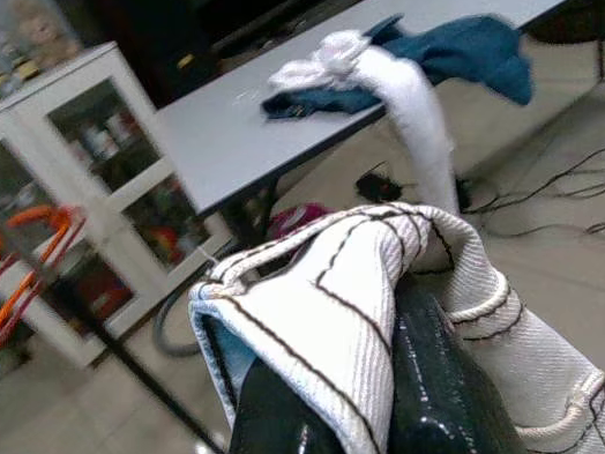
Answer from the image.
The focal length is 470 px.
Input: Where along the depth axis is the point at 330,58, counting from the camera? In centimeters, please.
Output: 83.6
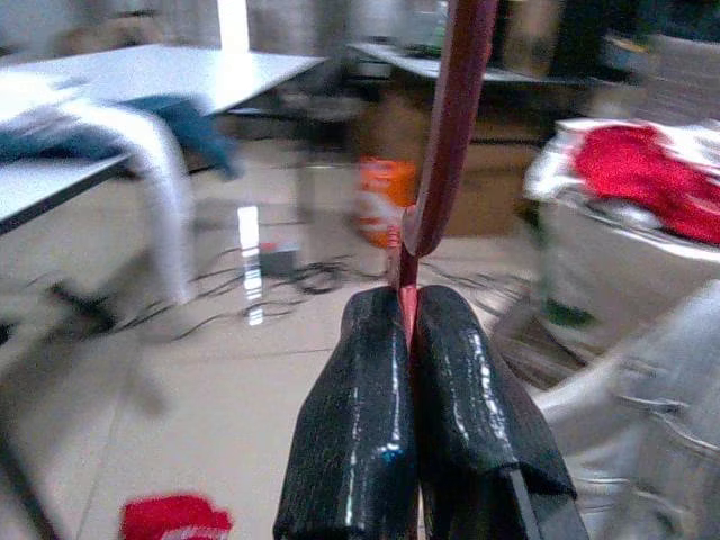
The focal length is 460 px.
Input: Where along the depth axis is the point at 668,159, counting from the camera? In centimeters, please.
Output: 64.6
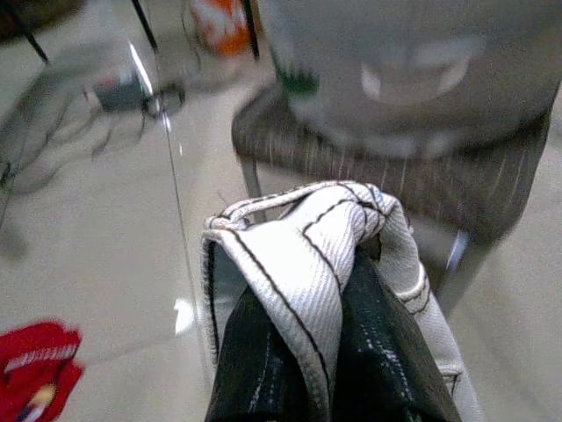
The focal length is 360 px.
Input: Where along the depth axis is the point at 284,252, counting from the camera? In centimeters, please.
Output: 6.2
